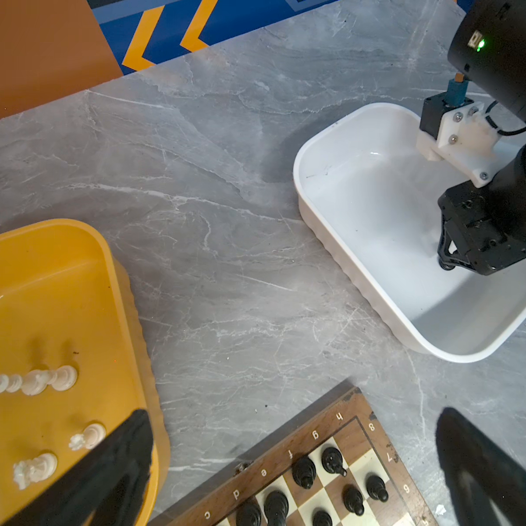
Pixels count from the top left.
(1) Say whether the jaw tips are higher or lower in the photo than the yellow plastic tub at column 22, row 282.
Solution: The jaw tips are lower in the photo.
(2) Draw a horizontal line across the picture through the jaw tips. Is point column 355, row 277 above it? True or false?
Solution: True.
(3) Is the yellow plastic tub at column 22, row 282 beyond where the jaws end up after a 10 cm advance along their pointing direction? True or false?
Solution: true
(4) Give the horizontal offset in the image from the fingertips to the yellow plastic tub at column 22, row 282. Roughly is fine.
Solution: 27 cm left, approximately.
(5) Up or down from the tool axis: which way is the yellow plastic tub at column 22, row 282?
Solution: It's down.
